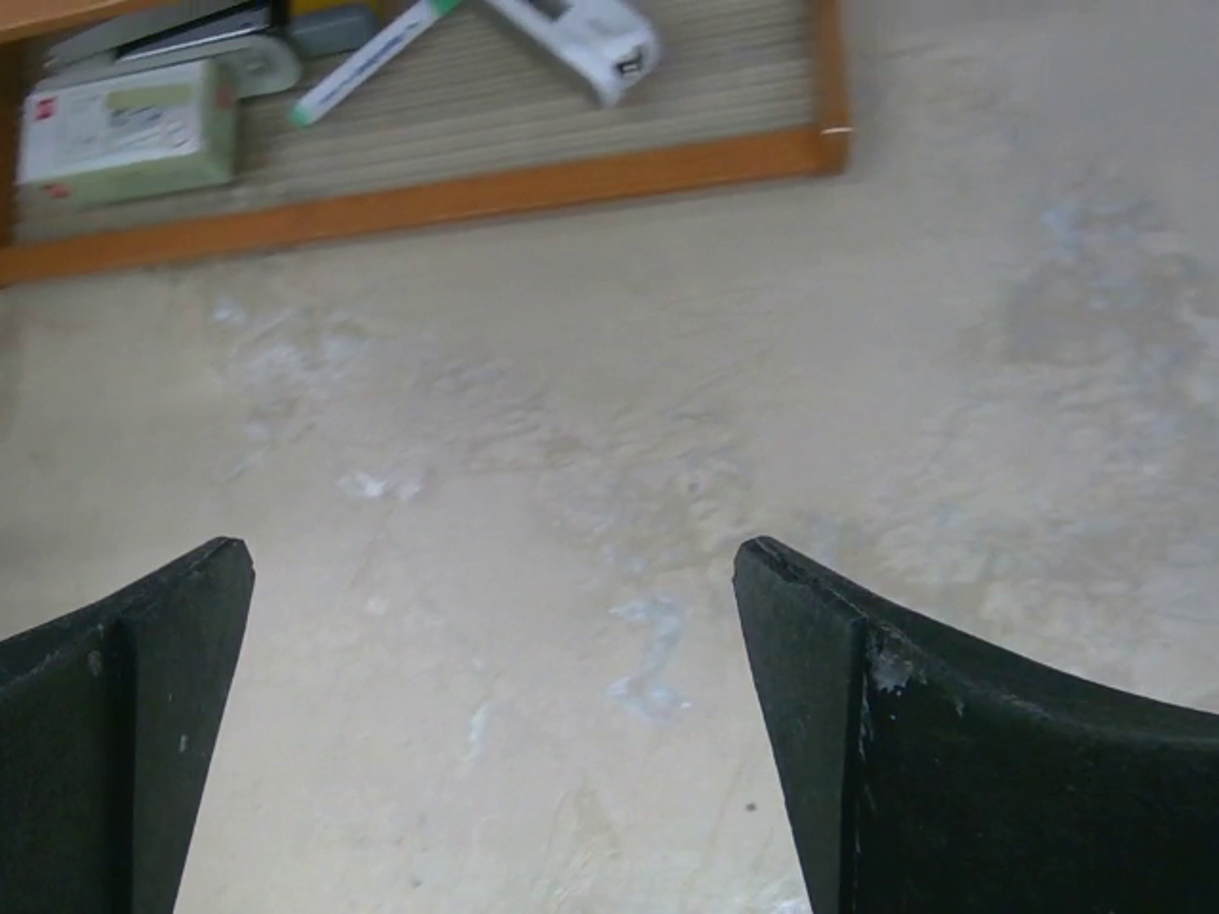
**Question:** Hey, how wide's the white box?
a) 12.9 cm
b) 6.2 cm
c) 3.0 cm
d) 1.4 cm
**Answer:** b

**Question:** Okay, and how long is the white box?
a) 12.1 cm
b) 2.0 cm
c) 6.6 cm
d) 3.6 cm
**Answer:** a

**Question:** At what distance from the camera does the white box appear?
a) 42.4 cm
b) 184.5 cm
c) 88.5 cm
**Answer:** a

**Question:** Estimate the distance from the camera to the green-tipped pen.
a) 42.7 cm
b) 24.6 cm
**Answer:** a

